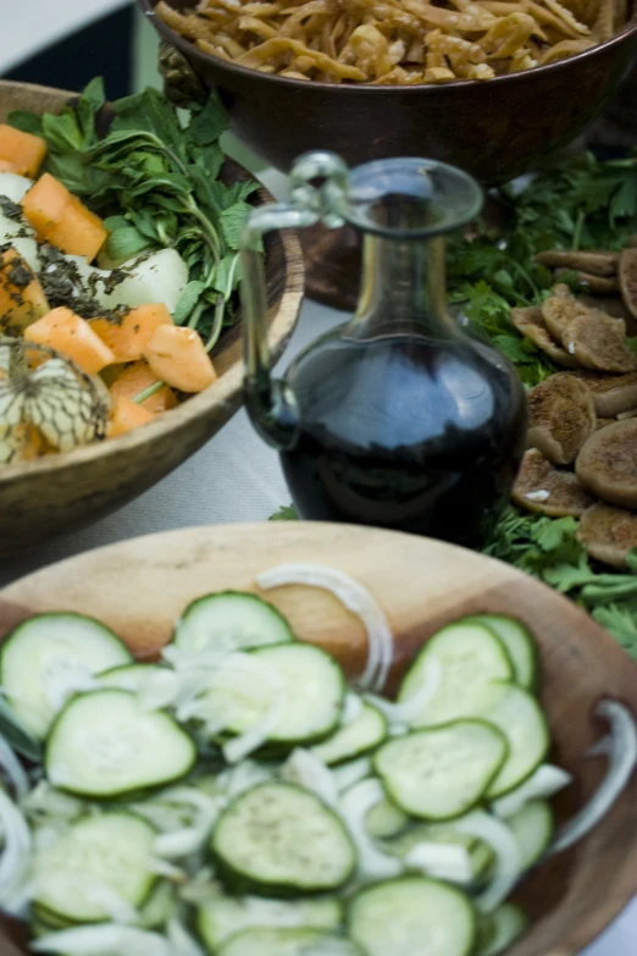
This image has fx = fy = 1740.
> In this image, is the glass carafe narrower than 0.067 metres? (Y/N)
N
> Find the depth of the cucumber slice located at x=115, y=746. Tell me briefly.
Its depth is about 0.547 metres.
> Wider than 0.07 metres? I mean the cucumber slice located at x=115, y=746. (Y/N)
N
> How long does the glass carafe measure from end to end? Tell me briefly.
0.137 metres end to end.
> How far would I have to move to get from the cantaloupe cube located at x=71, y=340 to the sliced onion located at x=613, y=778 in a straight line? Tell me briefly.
Roughly 0.287 metres in a straight line.
